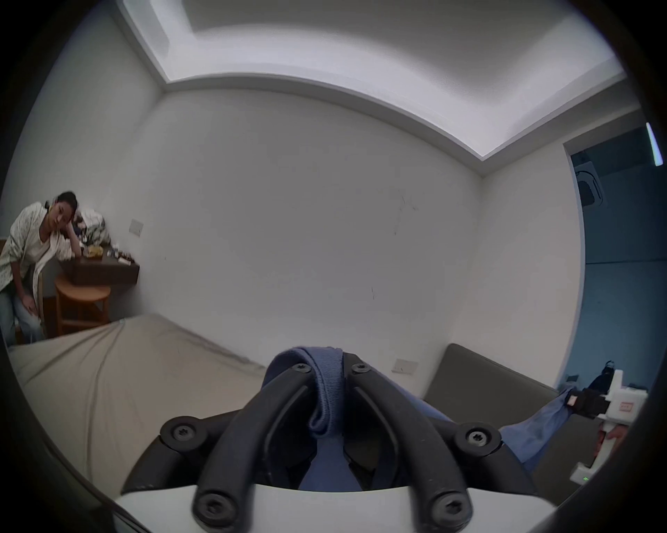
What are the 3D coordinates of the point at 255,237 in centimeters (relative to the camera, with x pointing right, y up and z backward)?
(-45.5, 17.8, -109.1)

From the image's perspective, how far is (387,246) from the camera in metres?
1.16

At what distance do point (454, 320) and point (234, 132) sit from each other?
2.06m

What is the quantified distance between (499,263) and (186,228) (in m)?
2.00

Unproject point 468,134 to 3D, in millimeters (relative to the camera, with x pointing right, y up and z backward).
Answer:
(1028, 1024, -1056)

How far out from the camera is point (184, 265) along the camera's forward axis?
104.2 cm

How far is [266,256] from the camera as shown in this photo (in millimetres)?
1094

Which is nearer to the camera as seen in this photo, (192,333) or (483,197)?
(192,333)

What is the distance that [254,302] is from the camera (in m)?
1.08

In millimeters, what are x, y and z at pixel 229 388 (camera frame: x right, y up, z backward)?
(-497, -579, -748)

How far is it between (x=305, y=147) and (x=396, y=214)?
0.73m

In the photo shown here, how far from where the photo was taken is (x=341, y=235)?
1138mm

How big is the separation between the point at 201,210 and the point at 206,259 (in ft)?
1.07

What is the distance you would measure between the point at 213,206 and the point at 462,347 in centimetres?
180.6

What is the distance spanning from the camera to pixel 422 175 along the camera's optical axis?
1201 mm

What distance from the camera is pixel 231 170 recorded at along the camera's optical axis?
108.1 cm

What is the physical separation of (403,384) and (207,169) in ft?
6.53

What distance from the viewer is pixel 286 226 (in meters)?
1.11

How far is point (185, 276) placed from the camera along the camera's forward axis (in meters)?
1.04
